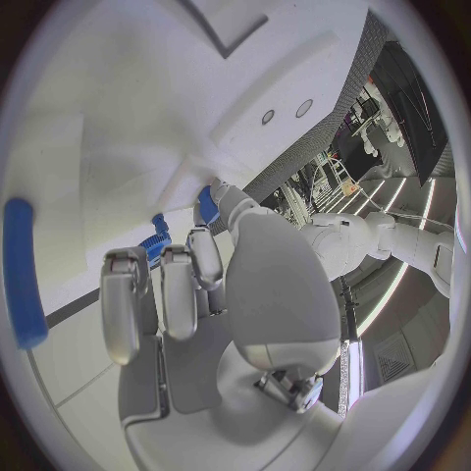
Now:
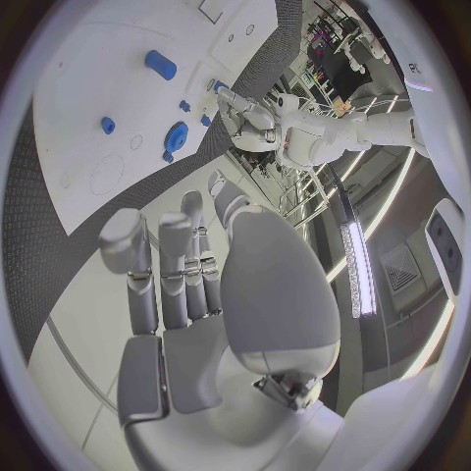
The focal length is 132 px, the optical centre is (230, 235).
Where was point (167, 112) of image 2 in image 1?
[127, 234]
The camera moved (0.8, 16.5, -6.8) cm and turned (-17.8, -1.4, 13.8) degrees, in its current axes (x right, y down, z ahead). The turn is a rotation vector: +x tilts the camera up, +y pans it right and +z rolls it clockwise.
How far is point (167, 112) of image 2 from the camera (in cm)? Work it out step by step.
Match in image 1: (127, 234)
Lens distortion: too large to triangulate
Estimated depth ~ 18.0 cm
